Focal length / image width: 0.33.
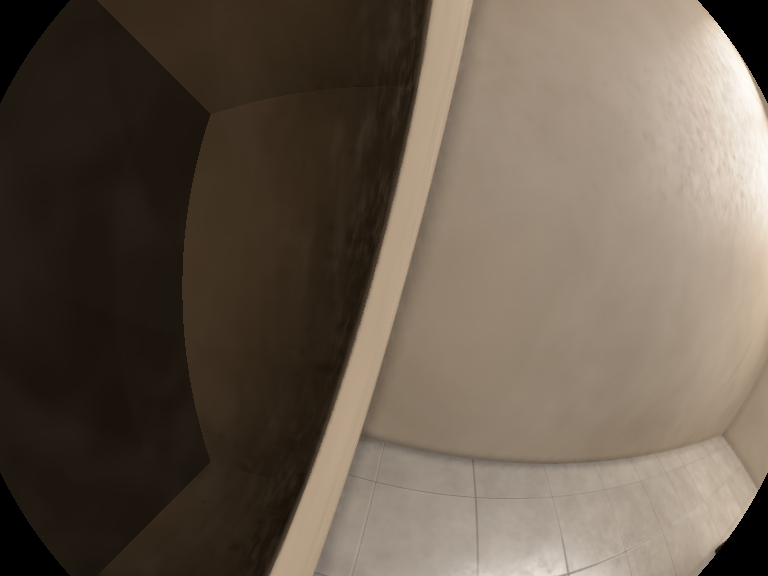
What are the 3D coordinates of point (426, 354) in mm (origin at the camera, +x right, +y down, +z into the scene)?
(97, 152, 570)

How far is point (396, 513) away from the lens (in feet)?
1.56

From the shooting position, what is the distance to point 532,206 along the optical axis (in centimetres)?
42.8

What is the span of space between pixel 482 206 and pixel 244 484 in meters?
0.53

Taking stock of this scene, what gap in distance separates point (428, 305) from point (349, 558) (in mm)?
619

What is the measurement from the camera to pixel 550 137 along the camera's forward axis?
0.37 metres

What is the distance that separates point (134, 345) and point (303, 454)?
35.2cm

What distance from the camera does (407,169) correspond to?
0.073ft

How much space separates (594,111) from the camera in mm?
324

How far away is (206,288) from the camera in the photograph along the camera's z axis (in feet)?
0.27

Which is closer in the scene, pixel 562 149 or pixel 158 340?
pixel 158 340

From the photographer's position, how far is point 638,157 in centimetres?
32.7

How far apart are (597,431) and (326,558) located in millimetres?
914

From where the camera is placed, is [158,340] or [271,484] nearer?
[158,340]

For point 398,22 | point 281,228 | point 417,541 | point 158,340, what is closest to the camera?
point 158,340

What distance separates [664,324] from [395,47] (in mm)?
930

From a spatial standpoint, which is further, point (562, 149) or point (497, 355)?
point (497, 355)

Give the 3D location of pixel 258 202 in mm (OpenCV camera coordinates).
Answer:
(-57, -39, 102)

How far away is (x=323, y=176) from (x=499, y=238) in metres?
0.40

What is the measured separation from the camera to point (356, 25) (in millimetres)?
106

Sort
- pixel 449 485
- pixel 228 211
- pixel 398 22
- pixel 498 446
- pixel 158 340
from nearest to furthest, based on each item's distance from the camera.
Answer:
pixel 158 340 → pixel 228 211 → pixel 398 22 → pixel 449 485 → pixel 498 446

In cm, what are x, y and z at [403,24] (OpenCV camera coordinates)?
(2.2, -29.9, 18.0)

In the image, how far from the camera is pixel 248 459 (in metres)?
0.14
